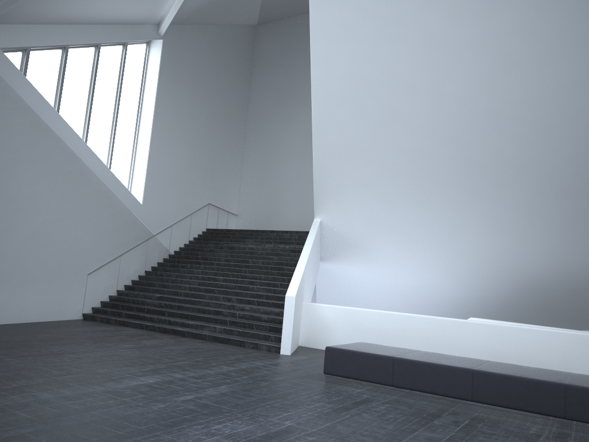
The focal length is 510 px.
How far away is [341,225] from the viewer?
54.2 ft

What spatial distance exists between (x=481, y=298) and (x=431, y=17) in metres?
8.48

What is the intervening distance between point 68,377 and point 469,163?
948cm

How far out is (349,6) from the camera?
11020 mm

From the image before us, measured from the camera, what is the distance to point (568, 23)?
8.84m

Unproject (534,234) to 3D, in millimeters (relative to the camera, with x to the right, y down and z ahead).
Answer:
(5805, 327, 12331)

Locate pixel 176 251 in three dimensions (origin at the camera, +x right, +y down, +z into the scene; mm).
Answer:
(-4465, 1168, 19364)

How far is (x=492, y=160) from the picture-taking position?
1159cm

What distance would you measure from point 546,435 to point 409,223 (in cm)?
888

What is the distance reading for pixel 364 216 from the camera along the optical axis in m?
15.6

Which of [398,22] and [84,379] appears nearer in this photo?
[84,379]

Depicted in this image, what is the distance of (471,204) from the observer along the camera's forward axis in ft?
42.1

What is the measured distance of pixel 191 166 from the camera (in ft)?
67.2

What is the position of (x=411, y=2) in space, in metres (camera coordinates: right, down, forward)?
(2.34, -4.36, 10.18)

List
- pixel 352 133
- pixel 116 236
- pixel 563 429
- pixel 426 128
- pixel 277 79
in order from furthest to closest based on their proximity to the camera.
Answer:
pixel 277 79
pixel 116 236
pixel 352 133
pixel 426 128
pixel 563 429

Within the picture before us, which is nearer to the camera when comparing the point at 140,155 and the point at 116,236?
the point at 116,236

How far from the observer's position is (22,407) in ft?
17.4

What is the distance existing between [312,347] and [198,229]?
10174 mm

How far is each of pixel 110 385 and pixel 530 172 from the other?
31.0 feet

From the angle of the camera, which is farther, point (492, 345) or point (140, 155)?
point (140, 155)

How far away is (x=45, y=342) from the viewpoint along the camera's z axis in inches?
383

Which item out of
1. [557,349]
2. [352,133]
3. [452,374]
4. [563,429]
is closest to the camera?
[563,429]

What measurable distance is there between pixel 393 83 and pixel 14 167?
900 cm
